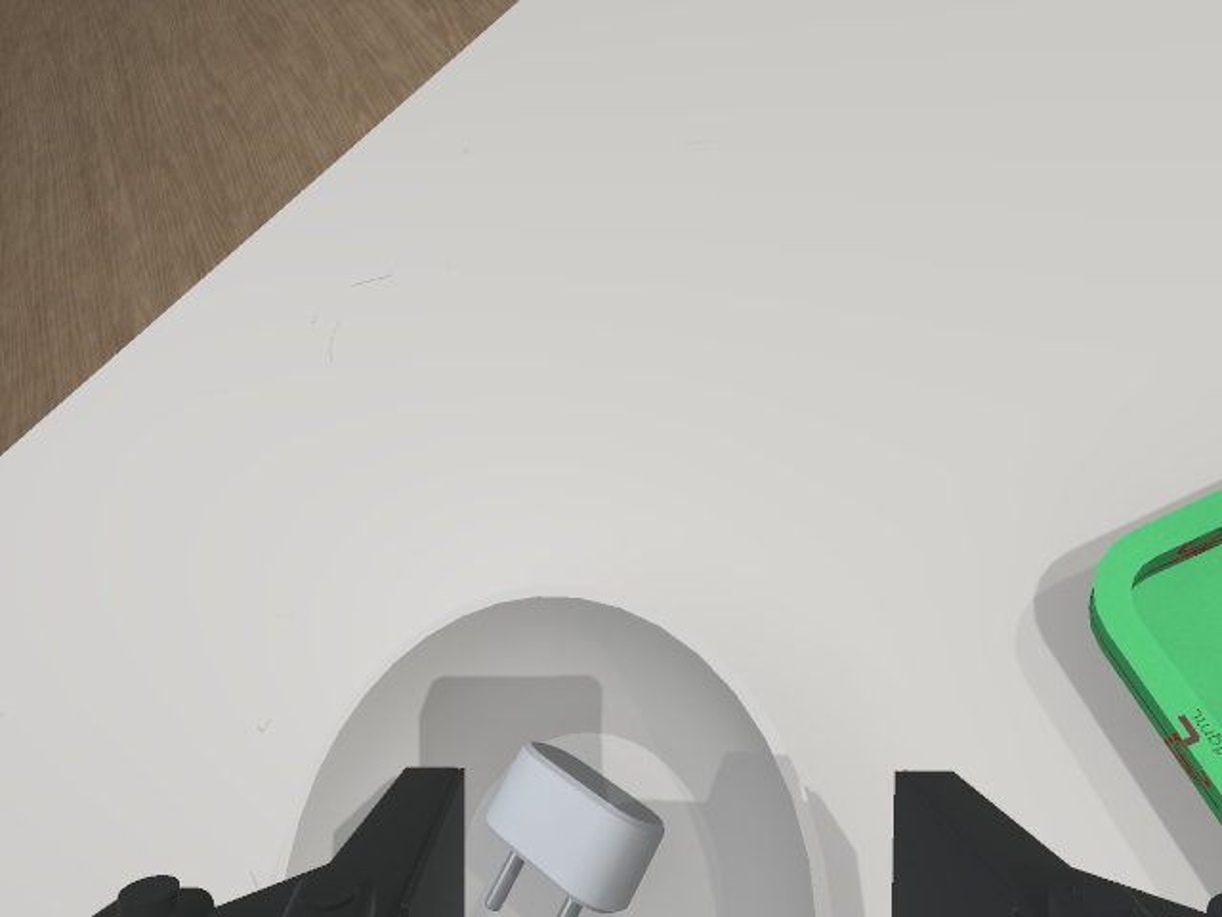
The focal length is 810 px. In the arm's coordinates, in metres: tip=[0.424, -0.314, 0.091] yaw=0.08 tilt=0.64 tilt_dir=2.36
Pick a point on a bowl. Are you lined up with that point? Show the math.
Bowl: at (598, 713)
Spot straight below the gripper: (807, 847)
Offset right in the image: about -0.061 m
Offset up in the image: about 0.032 m
Image right, in the arm's axes = (cos(yaw), sin(yaw)) = (cos(0.08), sin(0.08)) = (0.997, 0.080)
Image up, in the arm's axes = (-sin(yaw), cos(yaw)) = (-0.080, 0.997)
Move = offset right * image right + offset up * image up = -0.061 * (0.997, 0.080) + 0.032 * (-0.080, 0.997) = (-0.063, 0.027) m
Goal = tip + move = (0.424, -0.314) + (-0.063, 0.027) = (0.361, -0.287) m
Length of the move = sqrt((-0.063)^2 + 0.027^2) = 0.069 m
Lined up (within 0.02 m)? 0.069 >= 0.02, so no
